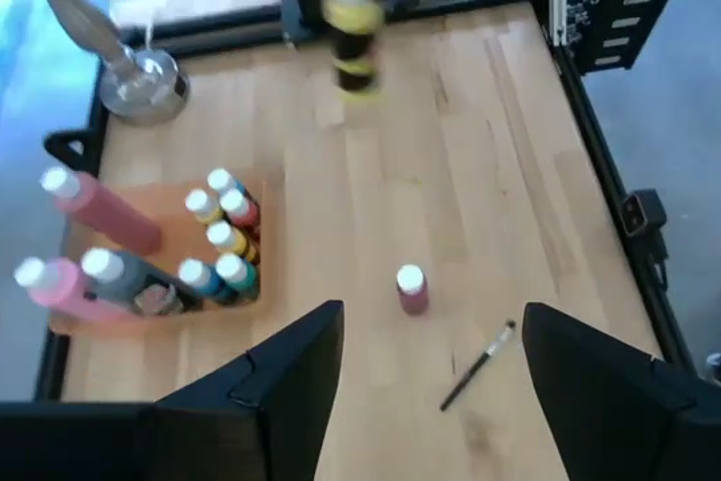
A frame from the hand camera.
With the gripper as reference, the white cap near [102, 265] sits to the left.
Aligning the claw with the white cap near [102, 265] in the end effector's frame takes 0.29 metres to the left and 0.10 metres down.
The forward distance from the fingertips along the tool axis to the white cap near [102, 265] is 0.28 metres.
